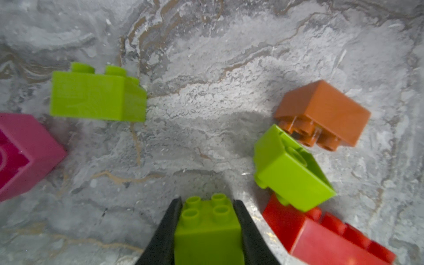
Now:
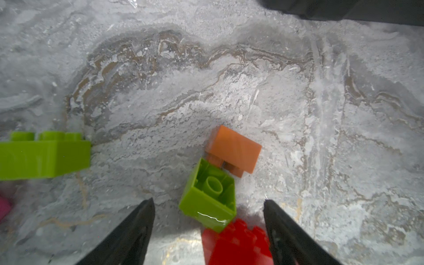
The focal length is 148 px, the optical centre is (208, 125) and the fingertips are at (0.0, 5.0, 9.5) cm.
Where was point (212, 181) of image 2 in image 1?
[293, 152]
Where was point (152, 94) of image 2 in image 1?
[216, 43]
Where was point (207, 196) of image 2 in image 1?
[301, 166]
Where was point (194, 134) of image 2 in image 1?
[262, 97]
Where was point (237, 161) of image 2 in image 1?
[336, 129]
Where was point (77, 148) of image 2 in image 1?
[137, 95]
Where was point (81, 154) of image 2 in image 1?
[140, 103]
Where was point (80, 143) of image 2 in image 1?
[140, 91]
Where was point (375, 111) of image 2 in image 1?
out of view
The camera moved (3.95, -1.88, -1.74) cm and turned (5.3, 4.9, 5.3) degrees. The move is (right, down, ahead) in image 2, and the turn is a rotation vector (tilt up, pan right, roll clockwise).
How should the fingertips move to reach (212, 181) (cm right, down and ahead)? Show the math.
Match in image 1: (293, 152)
Lens distortion: small
Corrected for the turn = (293, 152) rotated by (-5.3, -4.9, -5.3) degrees = (281, 158)
Parallax in x = 281 - 212 = 69 px
Pixels from centre = 281 - 208 = 73 px
Depth = (focal length * move right - pixels from centre * move ahead) / parallax = (148 * 3.95 - 73 * (-1.74)) / 69 = (584.6 - (-127.02)) / 69 = 711.62 / 69 = 10.3 cm
Right of the camera ≈ 0.2 cm
Down from the camera ≈ 3.7 cm
From the fingertips = (right, down, depth) - fingertips = (0.2, 3.7, 10.3) - (0.0, 5.0, 9.5) = (0.2, -1.3, 0.8) cm
Would closing now pinch that exact spot? maybe
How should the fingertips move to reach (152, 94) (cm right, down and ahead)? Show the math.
Match in image 1: (216, 43)
Lens distortion: small
Corrected for the turn = (216, 43) rotated by (-5.3, -4.9, -5.3) degrees = (197, 60)
Parallax in x = 197 - 152 = 45 px
Pixels from centre = 197 - 208 = -11 px
Depth = (focal length * move right - pixels from centre * move ahead) / parallax = (148 * 3.95 - (-11) * (-1.74)) / 45 = (584.6 - 19.14) / 45 = 565.46 / 45 = 12.6 cm
Right of the camera = (x - centre x) * depth / focal length = (152 - 208) * 12.6 / 148 = -4.8 cm
Down from the camera = (y - centre y) * depth / focal length = (94 - 125) * 12.6 / 148 = -2.6 cm
From the fingertips = (right, down, depth) - fingertips = (-4.8, -2.6, 12.6) - (0.0, 5.0, 9.5) = (-4.8, -7.6, 3.1) cm
Would closing now pinch that exact spot? no
